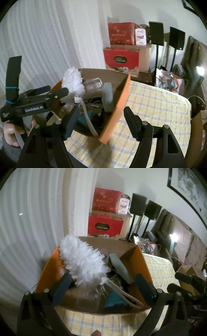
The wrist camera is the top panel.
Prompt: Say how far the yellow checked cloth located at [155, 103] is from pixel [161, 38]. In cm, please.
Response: Roughly 65.5 cm.

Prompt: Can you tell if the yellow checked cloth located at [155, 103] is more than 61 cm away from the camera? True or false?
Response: False

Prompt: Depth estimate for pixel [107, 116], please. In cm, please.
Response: About 24.7 cm from the camera.

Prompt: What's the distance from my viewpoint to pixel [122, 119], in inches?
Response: About 9.3 in from the camera.

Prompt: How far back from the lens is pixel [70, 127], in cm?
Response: I'd say 7.1 cm.

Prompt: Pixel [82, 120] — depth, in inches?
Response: Approximately 8.6 in.

